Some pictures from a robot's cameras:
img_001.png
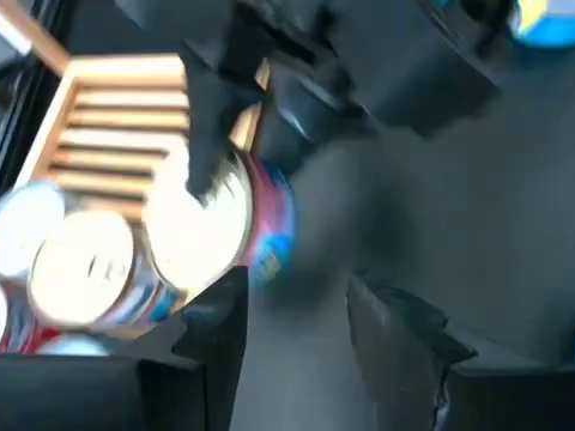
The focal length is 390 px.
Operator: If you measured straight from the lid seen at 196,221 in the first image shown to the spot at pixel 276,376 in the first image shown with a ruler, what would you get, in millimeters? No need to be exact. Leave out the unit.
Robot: 159
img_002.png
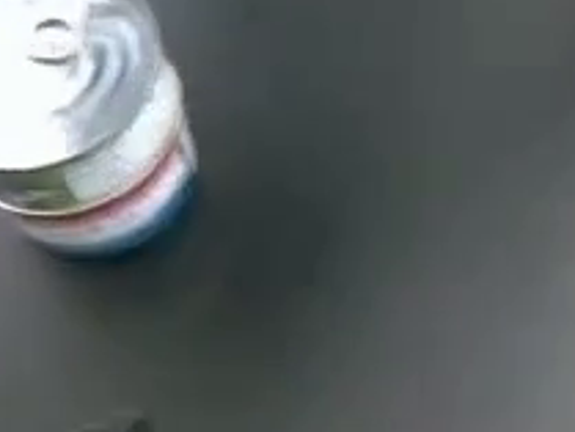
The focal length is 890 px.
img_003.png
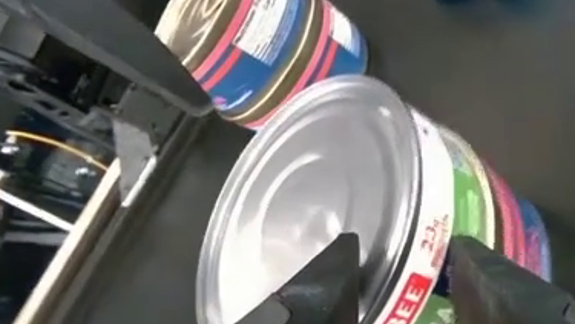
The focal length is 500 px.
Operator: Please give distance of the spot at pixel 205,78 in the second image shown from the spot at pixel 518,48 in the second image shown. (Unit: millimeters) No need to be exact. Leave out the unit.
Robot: 138
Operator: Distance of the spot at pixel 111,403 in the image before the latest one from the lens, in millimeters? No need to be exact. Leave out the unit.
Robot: 336
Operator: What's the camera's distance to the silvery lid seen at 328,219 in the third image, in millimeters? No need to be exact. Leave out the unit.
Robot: 121
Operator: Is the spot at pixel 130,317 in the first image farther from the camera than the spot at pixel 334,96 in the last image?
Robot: Yes
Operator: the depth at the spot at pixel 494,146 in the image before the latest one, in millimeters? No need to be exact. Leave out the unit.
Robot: 370
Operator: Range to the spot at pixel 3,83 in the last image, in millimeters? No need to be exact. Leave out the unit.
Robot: 364
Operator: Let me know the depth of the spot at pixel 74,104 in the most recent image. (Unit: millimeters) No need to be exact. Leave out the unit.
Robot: 377
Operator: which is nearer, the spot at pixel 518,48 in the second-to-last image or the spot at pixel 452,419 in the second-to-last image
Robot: spot at pixel 452,419 in the second-to-last image
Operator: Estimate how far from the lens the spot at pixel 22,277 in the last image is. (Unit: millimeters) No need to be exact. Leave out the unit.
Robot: 2307
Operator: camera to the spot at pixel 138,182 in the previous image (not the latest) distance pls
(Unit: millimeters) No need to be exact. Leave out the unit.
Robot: 325
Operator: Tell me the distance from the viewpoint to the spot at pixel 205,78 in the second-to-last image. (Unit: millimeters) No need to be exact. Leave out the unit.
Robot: 406
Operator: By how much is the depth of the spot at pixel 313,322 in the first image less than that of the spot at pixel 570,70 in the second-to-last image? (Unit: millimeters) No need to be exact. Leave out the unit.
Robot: 77
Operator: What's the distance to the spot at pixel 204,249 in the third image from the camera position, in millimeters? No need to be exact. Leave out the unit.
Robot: 151
